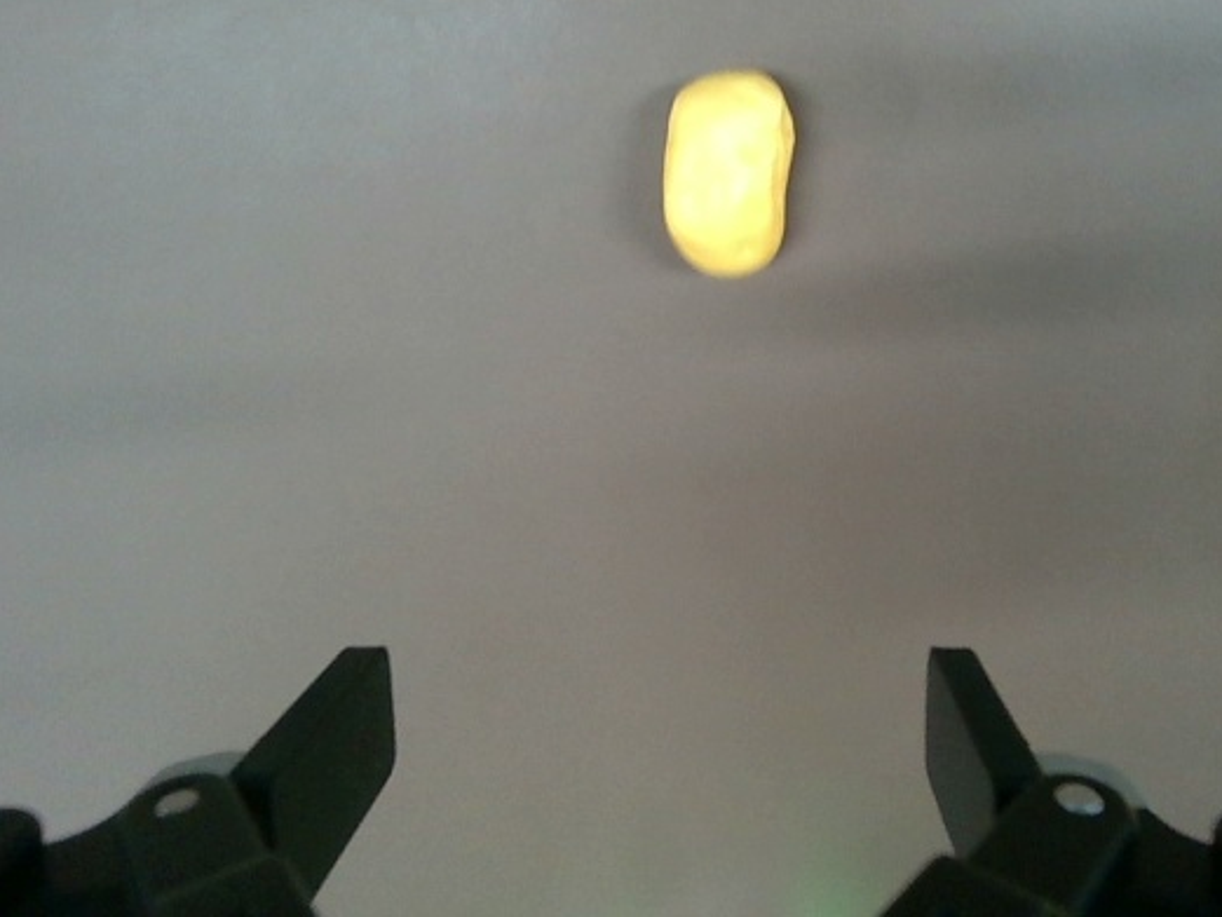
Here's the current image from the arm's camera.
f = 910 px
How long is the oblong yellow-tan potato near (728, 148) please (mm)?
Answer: 92mm, roughly.
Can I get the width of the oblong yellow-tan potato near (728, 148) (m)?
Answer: I'd put it at 0.06m.
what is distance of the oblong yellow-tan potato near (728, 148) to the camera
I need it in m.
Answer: I'd say 0.39m.
